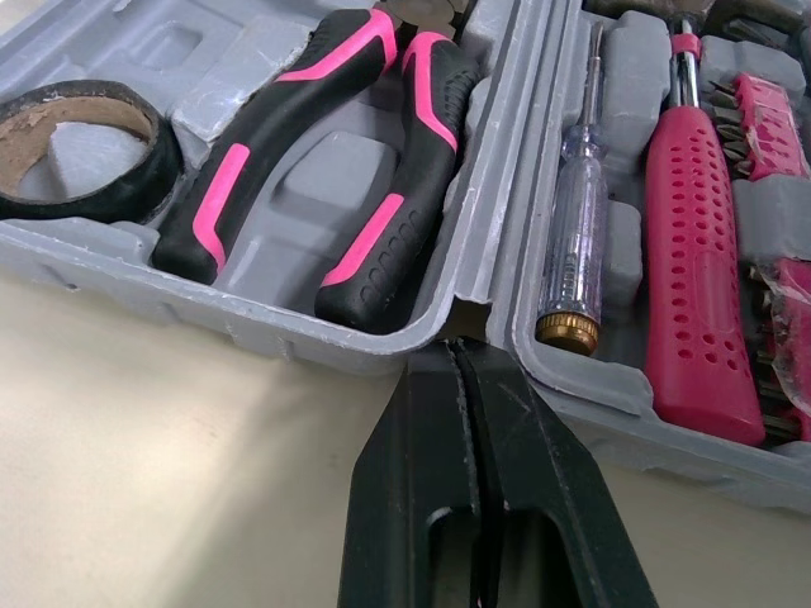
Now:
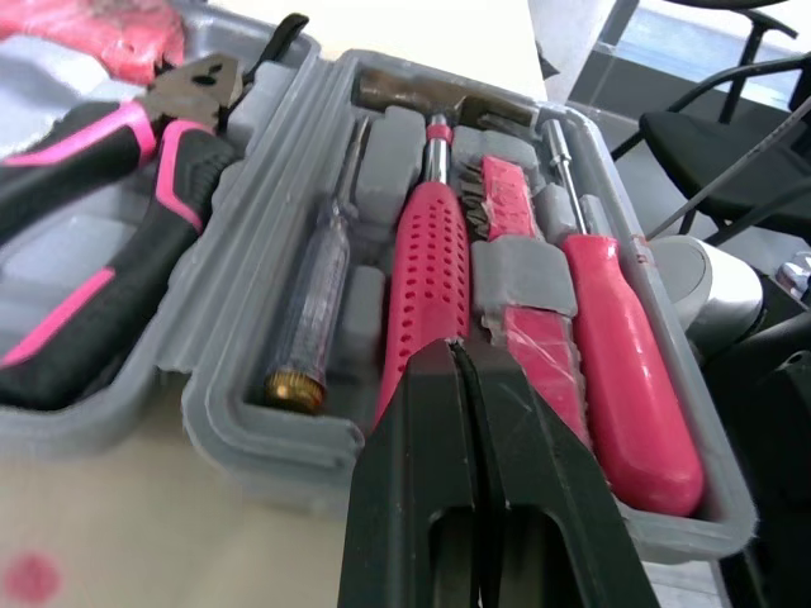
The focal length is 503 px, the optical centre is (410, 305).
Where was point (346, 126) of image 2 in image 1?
[585, 35]
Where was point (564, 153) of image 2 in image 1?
out of view
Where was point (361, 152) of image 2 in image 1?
[601, 68]
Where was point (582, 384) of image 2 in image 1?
out of view
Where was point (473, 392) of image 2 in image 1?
on the gripper
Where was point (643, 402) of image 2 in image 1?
out of view
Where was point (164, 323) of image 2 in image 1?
[459, 254]
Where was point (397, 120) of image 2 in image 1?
[639, 29]
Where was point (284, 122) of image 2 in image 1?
[528, 32]
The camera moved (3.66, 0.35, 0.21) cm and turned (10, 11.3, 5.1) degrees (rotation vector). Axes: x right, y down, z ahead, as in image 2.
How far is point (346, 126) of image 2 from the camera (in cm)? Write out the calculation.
Match in image 1: (585, 35)
Lens distortion: small
Without the rotation = (585, 35) rotated by (-10, -11.3, -5.1) degrees = (453, 139)
Shift in x = 453 − 346 = 107 px
Pixels from centre = 453 − 410 = 43 px
Depth = (focal length × move right − pixels from centre × move ahead) ÷ shift = (503 × 3.66 − 43 × 0.21) ÷ 107 = (1840.98 − 9.03) ÷ 107 = 1831.95 ÷ 107 = 17.1 cm
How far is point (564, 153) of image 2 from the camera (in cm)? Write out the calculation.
Match in image 1: out of view, so can't triangulate
Estimated depth ≈ 19.9 cm
